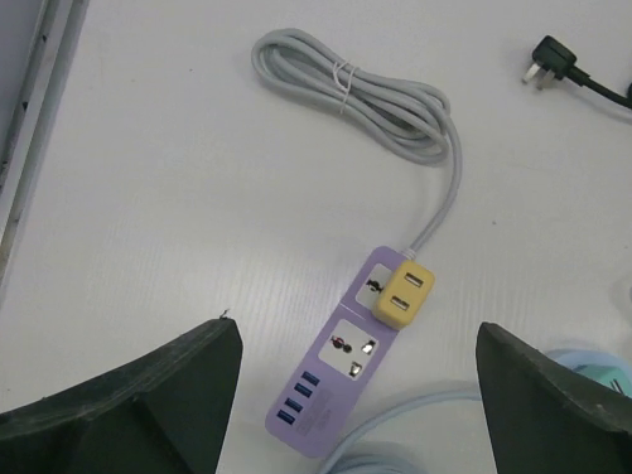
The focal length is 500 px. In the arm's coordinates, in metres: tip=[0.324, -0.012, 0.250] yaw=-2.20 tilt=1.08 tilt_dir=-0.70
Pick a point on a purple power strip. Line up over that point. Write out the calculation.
Purple power strip: pixel (308, 415)
Where the gripper would land: (328, 349)
Gap right in the picture: about -0.013 m
Gap up in the picture: about -0.047 m
Picture right, in the arm's axes = (cos(yaw), sin(yaw)) = (cos(-2.20), sin(-2.20)) = (-0.589, -0.808)
Picture up, in the arm's axes = (-sin(yaw), cos(yaw)) = (0.808, -0.589)
Move = gap right * picture right + gap up * picture up = -0.013 * (-0.589, -0.808) + (-0.047) * (0.808, -0.589) = (-0.030, 0.038) m
Target = tip + move = (0.324, -0.012) + (-0.030, 0.038) = (0.294, 0.026) m
Distance to move = sqrt((-0.030)^2 + 0.038^2) = 0.048 m
Already lined up (within 0.02 m)? 0.048 >= 0.02, so no
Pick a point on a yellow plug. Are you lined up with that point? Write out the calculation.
Yellow plug: pixel (404, 295)
Where the gripper would land: (328, 349)
Gap right in the picture: about 0.046 m
Gap up in the picture: about 0.034 m
Picture right, in the arm's axes = (cos(yaw), sin(yaw)) = (cos(-2.20), sin(-2.20)) = (-0.589, -0.808)
Picture up, in the arm's axes = (-sin(yaw), cos(yaw)) = (0.808, -0.589)
Move = gap right * picture right + gap up * picture up = 0.046 * (-0.589, -0.808) + 0.034 * (0.808, -0.589) = (0.000, -0.057) m
Target = tip + move = (0.324, -0.012) + (0.000, -0.057) = (0.324, -0.069) m
Distance to move = sqrt(0.000^2 + (-0.057)^2) = 0.057 m
Lined up (within 0.02 m)? 0.057 >= 0.02, so no
